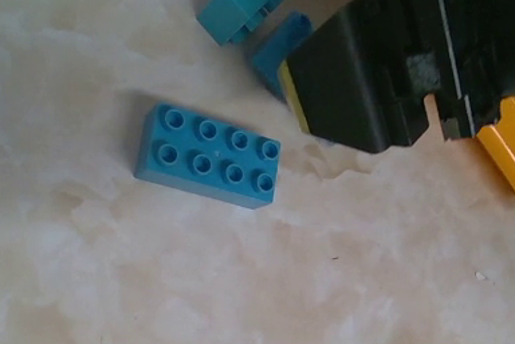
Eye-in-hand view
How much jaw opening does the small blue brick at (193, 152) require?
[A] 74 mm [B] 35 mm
B
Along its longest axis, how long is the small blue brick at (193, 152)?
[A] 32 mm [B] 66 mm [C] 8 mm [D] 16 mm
B
